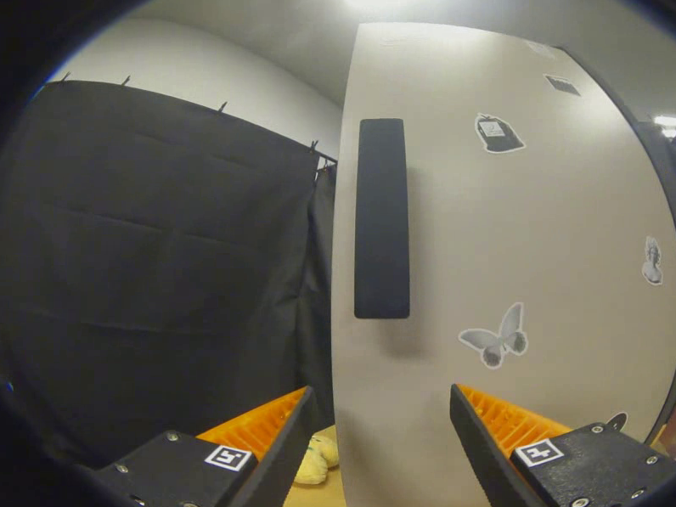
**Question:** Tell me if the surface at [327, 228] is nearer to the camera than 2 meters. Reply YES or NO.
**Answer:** YES.

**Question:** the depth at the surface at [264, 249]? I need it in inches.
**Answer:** 44.4

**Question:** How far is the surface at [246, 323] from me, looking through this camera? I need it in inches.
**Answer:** 38.4

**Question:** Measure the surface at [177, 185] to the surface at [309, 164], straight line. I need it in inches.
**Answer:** 29.9

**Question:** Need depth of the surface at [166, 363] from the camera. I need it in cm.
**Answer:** 71.6

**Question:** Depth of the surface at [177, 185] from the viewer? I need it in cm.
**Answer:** 90.7

